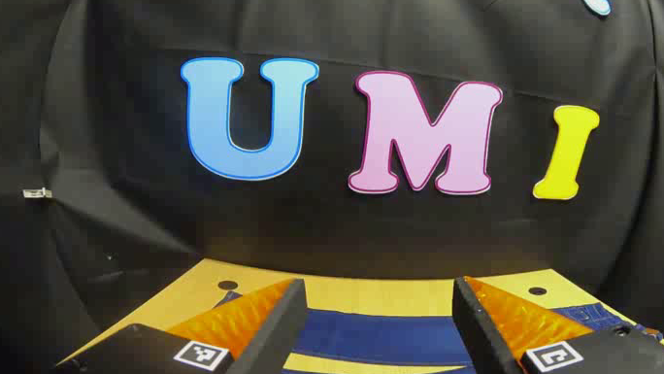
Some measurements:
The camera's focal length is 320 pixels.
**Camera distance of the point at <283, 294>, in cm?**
about 14 centimeters

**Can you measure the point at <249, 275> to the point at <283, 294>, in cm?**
about 76 centimeters

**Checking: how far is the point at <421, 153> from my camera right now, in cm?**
about 65 centimeters

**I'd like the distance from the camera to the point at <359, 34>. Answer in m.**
about 0.58 meters

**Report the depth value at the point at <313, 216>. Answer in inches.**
about 29 inches

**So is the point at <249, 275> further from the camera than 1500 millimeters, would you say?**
no

